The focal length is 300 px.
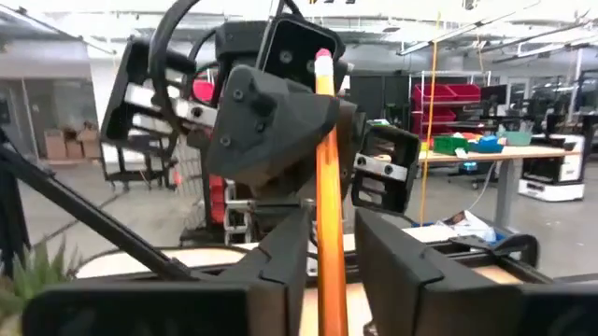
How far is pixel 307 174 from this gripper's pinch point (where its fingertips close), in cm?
3.9

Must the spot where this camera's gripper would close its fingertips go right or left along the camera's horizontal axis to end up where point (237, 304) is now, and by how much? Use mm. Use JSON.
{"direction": "left", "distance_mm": 18}

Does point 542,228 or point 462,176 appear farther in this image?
point 462,176

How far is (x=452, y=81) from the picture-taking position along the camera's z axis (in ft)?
15.34

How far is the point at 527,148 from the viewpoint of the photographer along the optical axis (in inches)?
95.21

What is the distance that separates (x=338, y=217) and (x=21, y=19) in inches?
232.06

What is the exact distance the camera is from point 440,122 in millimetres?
4123

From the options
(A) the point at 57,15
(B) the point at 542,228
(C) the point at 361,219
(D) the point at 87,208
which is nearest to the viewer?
(C) the point at 361,219

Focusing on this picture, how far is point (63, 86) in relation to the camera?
430.3 centimetres

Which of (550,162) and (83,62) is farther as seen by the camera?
(83,62)

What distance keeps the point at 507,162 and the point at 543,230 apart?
0.69 metres

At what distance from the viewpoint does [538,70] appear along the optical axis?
4411mm

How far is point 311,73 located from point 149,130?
108mm

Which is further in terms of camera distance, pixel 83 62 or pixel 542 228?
pixel 83 62

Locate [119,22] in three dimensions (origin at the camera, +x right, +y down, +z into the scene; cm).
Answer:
(-255.2, -207.9, 421.0)

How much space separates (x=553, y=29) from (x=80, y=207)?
597.6 centimetres

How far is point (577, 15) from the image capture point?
4.11m

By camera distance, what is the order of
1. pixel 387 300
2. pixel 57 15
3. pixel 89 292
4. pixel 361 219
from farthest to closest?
pixel 57 15
pixel 361 219
pixel 387 300
pixel 89 292

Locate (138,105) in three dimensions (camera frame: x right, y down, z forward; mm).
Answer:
(-84, -34, 156)

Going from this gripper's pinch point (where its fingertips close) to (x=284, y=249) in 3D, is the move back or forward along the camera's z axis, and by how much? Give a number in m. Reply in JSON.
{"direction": "back", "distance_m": 0.037}

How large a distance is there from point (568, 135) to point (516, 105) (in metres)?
0.63

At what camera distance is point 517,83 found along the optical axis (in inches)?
179.32

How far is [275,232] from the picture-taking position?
0.08 meters

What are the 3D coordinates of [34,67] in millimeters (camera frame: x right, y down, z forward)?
(-3735, -1440, 4192)

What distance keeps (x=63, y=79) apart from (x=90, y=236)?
2.91m

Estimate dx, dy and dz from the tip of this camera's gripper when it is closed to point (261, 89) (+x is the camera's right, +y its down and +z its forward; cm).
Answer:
(-2.9, -5.7, 3.4)

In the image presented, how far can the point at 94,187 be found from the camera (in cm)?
400.5
